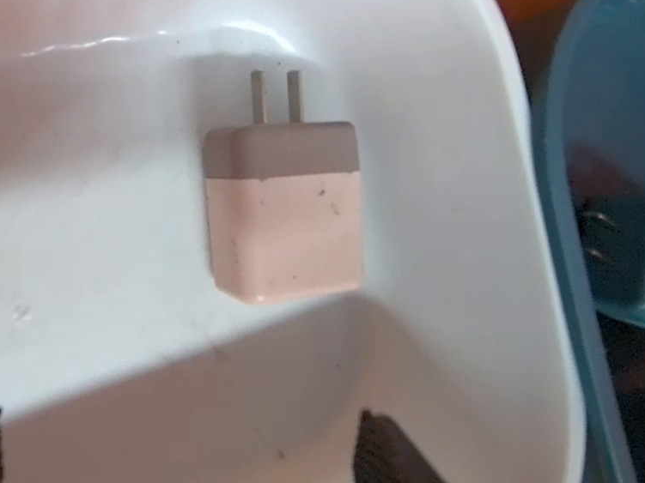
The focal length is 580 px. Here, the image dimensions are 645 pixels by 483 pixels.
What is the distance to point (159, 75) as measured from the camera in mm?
161

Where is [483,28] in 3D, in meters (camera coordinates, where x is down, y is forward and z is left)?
(-0.049, 0.149, -0.038)

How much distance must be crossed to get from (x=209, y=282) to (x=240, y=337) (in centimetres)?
1.9

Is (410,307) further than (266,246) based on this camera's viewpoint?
Yes

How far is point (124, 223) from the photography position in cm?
16.0

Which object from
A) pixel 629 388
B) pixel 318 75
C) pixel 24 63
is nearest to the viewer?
pixel 24 63

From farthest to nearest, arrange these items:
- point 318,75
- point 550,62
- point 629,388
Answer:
1. point 629,388
2. point 318,75
3. point 550,62

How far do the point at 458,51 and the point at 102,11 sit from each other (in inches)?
3.66

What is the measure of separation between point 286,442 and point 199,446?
29mm

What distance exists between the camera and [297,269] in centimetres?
16.6

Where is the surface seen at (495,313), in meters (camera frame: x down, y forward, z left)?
(0.016, 0.179, -0.043)

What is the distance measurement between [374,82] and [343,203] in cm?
3.5

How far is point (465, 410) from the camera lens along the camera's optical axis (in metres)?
0.185

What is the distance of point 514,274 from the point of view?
173 millimetres

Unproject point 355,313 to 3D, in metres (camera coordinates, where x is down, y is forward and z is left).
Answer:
(0.020, 0.206, -0.008)

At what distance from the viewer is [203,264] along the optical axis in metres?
0.176

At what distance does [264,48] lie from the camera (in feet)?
0.584

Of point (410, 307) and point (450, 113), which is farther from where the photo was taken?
point (410, 307)

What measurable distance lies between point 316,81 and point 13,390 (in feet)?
0.401

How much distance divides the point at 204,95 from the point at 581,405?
121mm

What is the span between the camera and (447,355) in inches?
7.45

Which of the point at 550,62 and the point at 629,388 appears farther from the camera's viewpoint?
the point at 629,388

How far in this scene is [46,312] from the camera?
0.151 m
